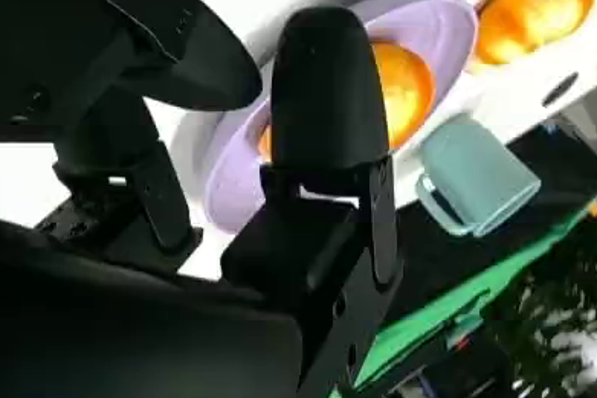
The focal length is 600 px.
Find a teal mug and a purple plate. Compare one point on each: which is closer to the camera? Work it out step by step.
Teal mug: pixel (472, 185), depth ~ 53.6 cm
Purple plate: pixel (434, 25), depth ~ 35.9 cm
Compare the depths: 35.9 < 53.6
Answer: purple plate
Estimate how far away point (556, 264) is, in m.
4.21
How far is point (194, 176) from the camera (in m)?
0.34
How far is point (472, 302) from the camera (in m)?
1.28
